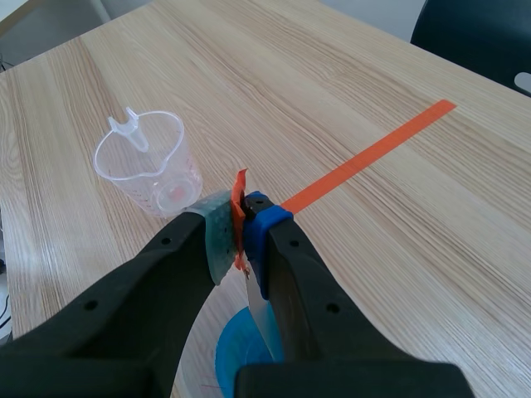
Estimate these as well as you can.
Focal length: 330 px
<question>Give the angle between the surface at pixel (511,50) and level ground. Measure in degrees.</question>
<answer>approx. 67°</answer>
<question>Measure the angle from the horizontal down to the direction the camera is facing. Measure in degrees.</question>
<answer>approx. 53°</answer>
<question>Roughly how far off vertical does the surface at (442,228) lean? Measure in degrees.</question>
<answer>approx. 90°</answer>
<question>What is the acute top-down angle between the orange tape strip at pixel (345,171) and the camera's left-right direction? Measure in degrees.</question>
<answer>approx. 32°</answer>
